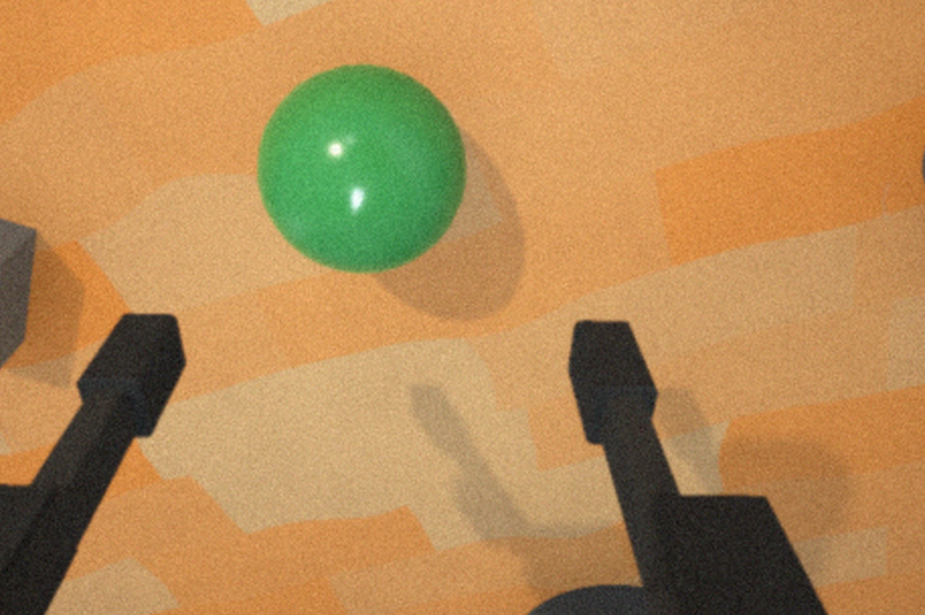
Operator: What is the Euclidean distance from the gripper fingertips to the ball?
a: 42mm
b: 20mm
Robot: a
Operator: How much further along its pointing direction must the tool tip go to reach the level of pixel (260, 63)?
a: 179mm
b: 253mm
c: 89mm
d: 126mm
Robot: c
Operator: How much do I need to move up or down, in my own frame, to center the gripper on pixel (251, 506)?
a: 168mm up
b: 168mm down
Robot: b
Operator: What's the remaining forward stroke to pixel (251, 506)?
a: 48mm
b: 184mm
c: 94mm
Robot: c
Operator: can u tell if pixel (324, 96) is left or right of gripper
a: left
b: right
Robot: a
